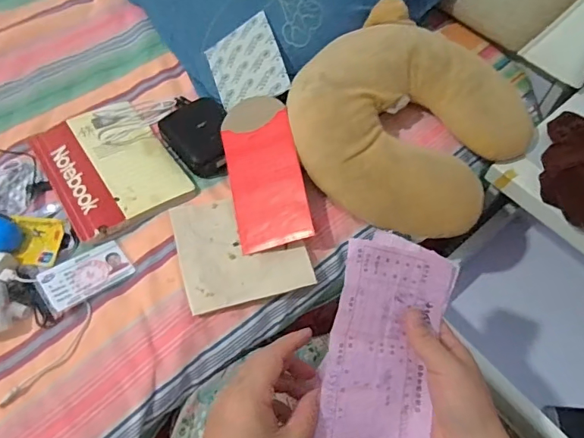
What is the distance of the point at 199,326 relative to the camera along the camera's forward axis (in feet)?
1.55

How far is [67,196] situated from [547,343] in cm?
66.9

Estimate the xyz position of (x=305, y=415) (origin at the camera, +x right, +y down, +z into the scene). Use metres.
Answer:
(0.009, 0.140, 0.323)

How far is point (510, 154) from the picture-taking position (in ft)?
1.82

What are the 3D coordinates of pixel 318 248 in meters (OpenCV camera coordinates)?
(0.031, 0.035, 0.527)

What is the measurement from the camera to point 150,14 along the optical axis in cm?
69.4

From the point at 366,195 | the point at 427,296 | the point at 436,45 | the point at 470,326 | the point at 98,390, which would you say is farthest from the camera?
the point at 470,326

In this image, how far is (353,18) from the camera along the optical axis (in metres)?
0.60

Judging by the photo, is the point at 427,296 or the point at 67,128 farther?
the point at 67,128

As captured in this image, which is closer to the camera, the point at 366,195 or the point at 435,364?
the point at 435,364

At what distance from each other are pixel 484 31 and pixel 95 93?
0.56 meters

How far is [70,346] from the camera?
0.46 meters

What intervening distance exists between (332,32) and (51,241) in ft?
1.41

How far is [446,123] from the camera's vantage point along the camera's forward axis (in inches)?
22.37

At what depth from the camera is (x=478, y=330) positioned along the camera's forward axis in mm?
640

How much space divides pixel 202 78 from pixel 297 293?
1.083 feet

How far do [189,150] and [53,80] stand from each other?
0.26 metres

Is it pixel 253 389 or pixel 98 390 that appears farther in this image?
pixel 98 390

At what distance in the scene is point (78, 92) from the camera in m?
0.64

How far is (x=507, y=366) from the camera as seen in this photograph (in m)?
0.63

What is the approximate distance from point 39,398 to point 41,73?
18.28 inches

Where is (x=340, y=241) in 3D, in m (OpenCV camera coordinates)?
(0.058, 0.026, 0.535)

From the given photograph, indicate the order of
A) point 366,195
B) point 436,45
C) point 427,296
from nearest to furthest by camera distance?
1. point 427,296
2. point 366,195
3. point 436,45
